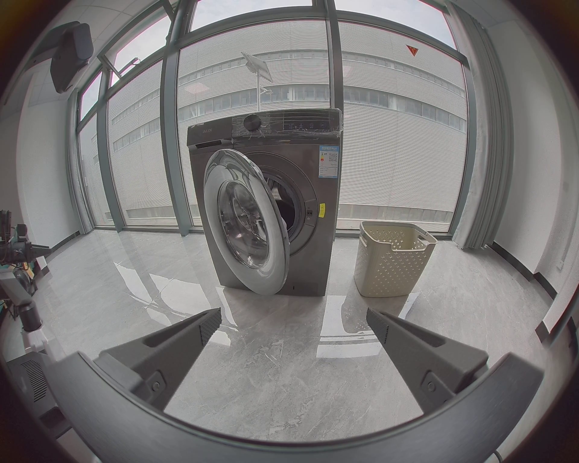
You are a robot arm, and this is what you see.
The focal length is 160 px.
Prompt: Taking depth into account, what's the distance between the spot at pixel 167,244 and the spot at pixel 325,237 in millimeters?
Response: 1506

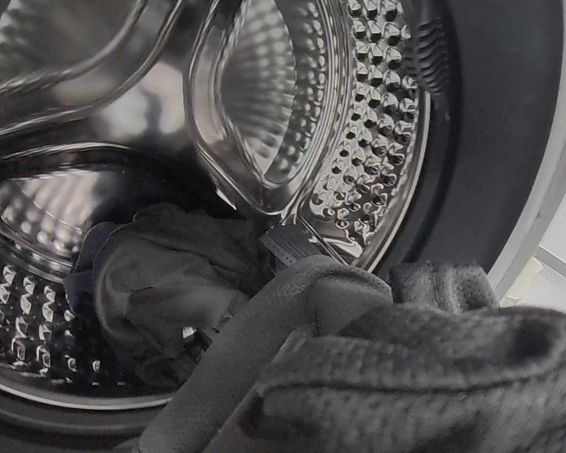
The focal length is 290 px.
Prompt: Taking depth into account, what's the distance between the spot at pixel 503,233 and the spot at pixel 150,76 in millimeters?
Response: 302

